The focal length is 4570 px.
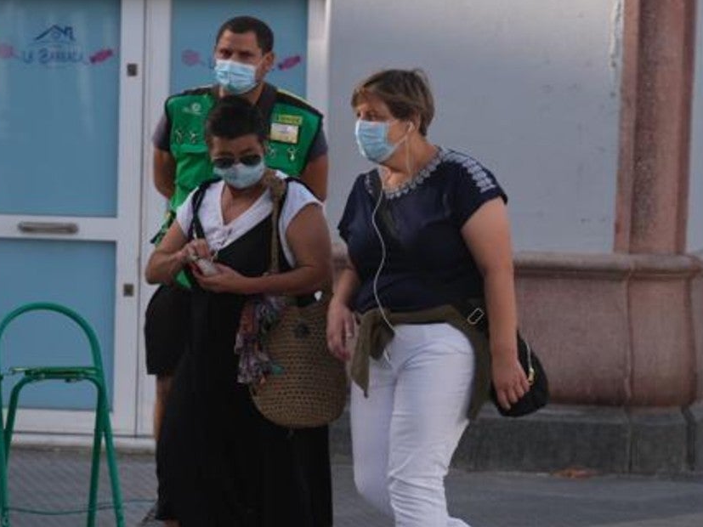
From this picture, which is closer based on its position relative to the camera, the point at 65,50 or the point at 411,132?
the point at 411,132

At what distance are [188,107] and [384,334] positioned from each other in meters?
2.38

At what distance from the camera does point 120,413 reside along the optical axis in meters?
20.7

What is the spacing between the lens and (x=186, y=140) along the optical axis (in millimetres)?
15698

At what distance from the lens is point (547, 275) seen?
20.0m

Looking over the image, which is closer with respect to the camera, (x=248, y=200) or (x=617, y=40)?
(x=248, y=200)

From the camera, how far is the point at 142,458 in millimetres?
20521

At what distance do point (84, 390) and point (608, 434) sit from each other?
8.21 ft

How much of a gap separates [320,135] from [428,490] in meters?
2.60

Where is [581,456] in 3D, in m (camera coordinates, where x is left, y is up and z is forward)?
(-1.01, -0.85, 20.11)

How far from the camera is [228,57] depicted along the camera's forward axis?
15.4 meters

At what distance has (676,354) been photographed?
20.2 m

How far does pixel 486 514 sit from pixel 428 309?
510cm

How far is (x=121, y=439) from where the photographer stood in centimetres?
2075

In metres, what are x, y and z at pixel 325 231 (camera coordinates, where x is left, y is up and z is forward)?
(0.08, 0.10, 14.59)

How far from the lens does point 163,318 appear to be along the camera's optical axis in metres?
15.3

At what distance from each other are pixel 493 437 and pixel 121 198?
2026mm

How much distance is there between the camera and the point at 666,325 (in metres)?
20.2

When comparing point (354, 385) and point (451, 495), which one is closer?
point (354, 385)

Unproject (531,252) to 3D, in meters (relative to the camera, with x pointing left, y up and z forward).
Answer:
(-0.79, 0.05, 20.09)

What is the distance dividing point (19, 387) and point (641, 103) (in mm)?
6225
